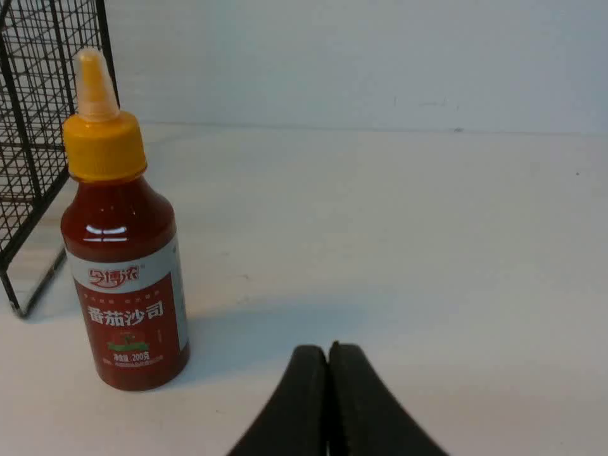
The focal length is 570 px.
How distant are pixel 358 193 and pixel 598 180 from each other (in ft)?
0.698

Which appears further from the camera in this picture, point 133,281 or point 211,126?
point 211,126

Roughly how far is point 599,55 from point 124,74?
44.7 centimetres

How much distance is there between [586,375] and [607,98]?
1.099 ft

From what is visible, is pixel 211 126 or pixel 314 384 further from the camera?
pixel 211 126

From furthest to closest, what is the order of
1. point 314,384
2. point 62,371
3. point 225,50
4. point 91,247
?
point 225,50, point 62,371, point 91,247, point 314,384

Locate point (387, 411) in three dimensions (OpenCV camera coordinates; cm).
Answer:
(1.3, 2.8, 8.6)

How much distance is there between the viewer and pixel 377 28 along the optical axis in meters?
0.526

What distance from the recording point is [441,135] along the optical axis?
57.2 cm

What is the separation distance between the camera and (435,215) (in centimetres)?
45.5

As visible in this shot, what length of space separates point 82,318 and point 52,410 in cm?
6.8

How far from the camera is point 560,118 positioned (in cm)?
56.6

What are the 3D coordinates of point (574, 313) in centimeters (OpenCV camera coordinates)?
(17.1, 5.4, 36.3)

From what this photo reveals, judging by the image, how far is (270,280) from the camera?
386 mm

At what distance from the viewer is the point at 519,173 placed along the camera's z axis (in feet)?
1.678

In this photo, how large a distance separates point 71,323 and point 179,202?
0.146 m

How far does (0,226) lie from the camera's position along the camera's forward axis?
0.417 m

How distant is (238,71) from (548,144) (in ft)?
1.014

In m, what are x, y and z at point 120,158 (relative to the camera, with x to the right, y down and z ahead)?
(-0.078, -0.030, 0.247)

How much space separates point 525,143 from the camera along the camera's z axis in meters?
0.560

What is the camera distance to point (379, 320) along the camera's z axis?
0.356m

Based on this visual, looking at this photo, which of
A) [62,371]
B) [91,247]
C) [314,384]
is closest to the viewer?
[314,384]

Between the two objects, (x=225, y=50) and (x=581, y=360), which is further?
(x=225, y=50)
